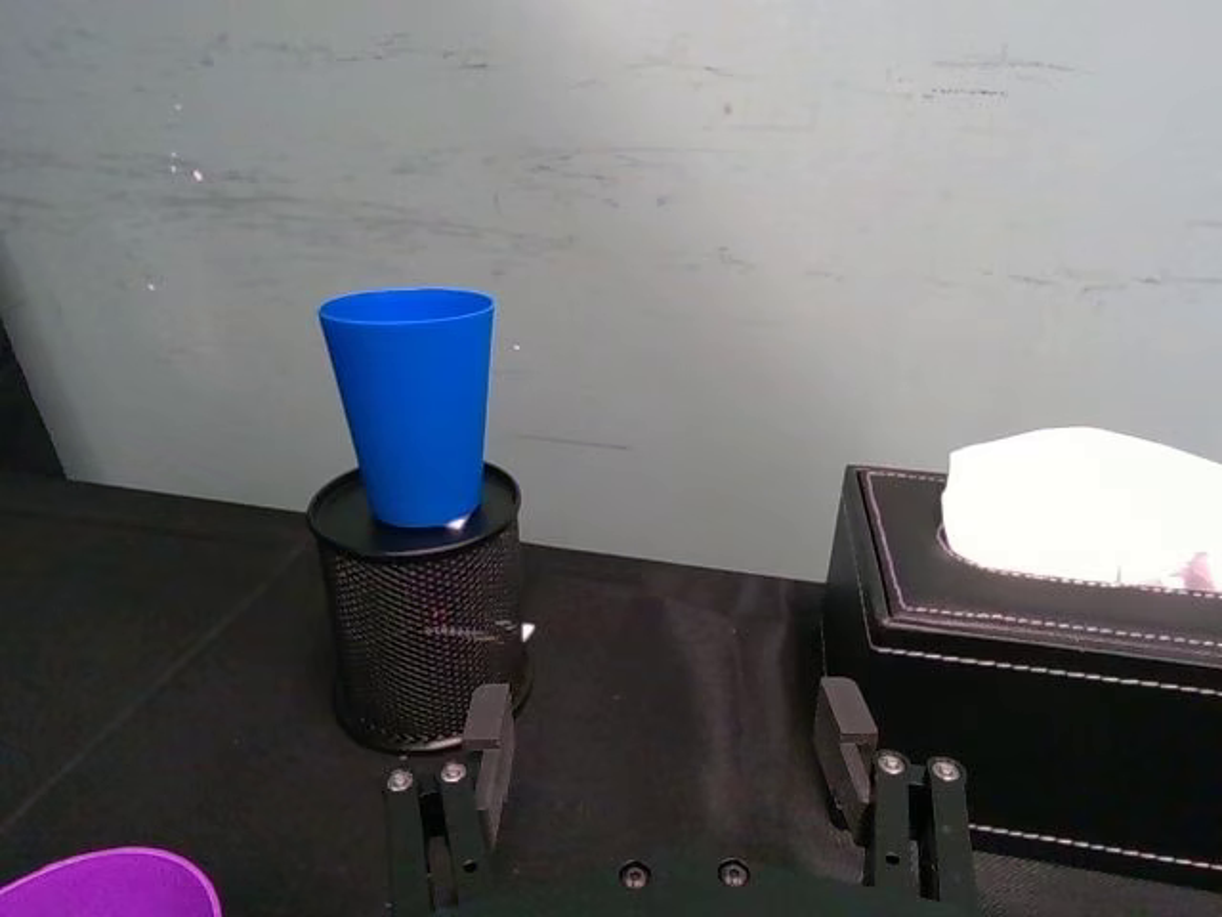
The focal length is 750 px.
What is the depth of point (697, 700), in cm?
34.0
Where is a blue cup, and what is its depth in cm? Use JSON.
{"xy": [409, 348], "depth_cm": 25.0}
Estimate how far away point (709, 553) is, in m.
0.75
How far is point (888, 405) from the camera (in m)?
0.64
